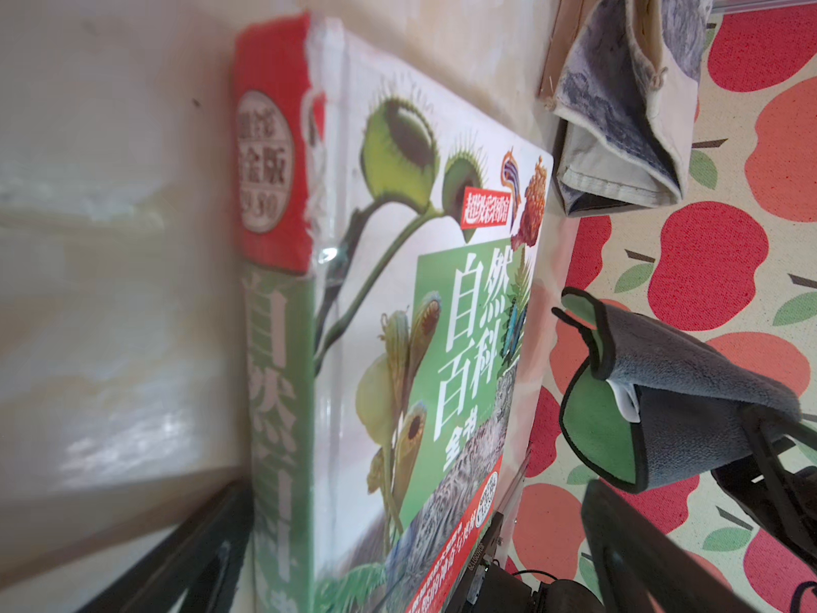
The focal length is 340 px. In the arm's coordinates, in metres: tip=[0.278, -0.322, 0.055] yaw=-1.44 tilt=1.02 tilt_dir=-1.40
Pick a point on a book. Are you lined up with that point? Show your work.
Book: pixel (393, 192)
Where the gripper would land if it went straight down: (380, 472)
Gap right in the picture ≈ 0.009 m
Gap up in the picture ≈ 0.073 m
Picture right, in the arm's axes = (cos(yaw), sin(yaw)) = (cos(-1.44), sin(-1.44)) = (0.130, -0.991)
Picture up, in the arm's axes = (-sin(yaw), cos(yaw)) = (0.991, 0.130)
Move = gap right × picture right + gap up × picture up = 0.009 × (0.130, -0.991) + 0.073 × (0.991, 0.130) = (0.074, 0.001) m
Goal = tip + move = (0.278, -0.322) + (0.074, 0.001) = (0.352, -0.321) m
Distance to move = √(0.074² + 0.001²) = 0.074 m
Lined up (within 0.02 m)? 0.074 ≥ 0.02, so no
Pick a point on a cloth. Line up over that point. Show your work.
Cloth: pixel (625, 98)
Where the gripper would land if it went straight down: (380, 472)
Gap right in the picture ≈ 0.280 m
Gap up in the picture ≈ 0.106 m
Picture right, in the arm's axes = (cos(yaw), sin(yaw)) = (cos(-1.44), sin(-1.44)) = (0.130, -0.991)
Picture up, in the arm's axes = (-sin(yaw), cos(yaw)) = (0.991, 0.130)
Move = gap right × picture right + gap up × picture up = 0.280 × (0.130, -0.991) + 0.106 × (0.991, 0.130) = (0.141, -0.264) m
Goal = tip + move = (0.278, -0.322) + (0.141, -0.264) = (0.419, -0.586) m
Distance to move = √(0.141² + (-0.264)²) = 0.299 m
Lined up before the move (within 0.02 m)? 0.299 ≥ 0.02, so no
